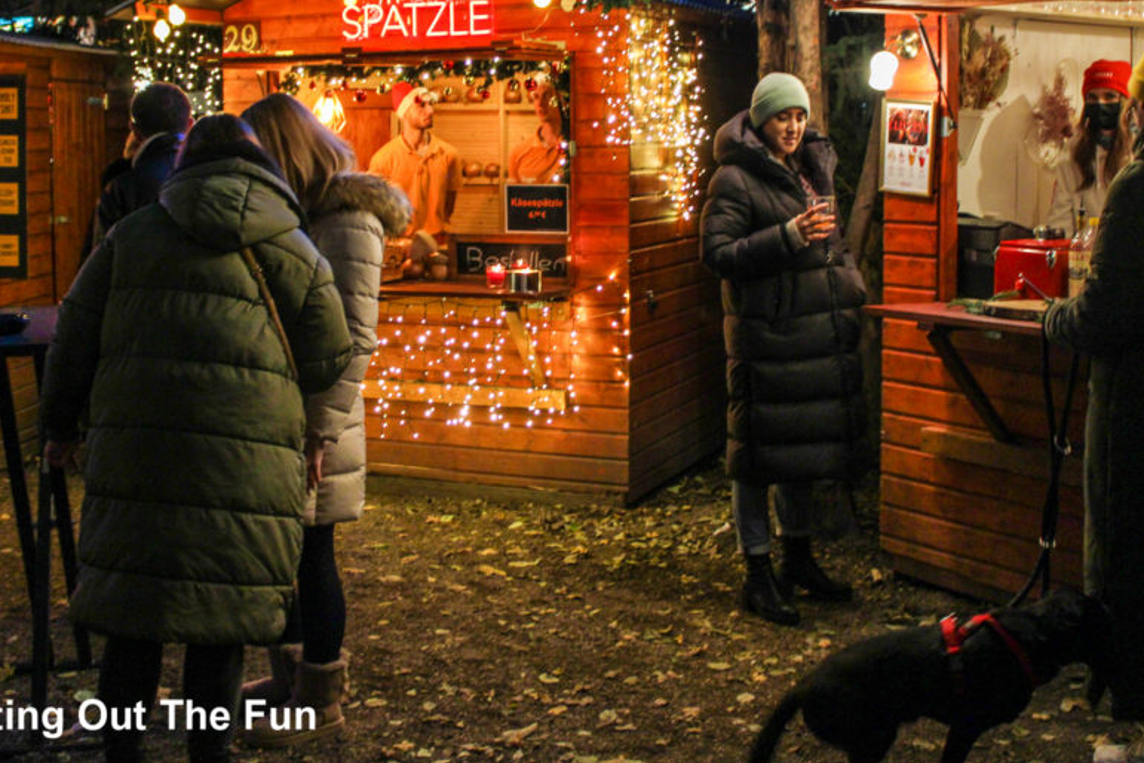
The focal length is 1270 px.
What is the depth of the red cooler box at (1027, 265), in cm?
508.6
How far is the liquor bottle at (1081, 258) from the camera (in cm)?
473.0
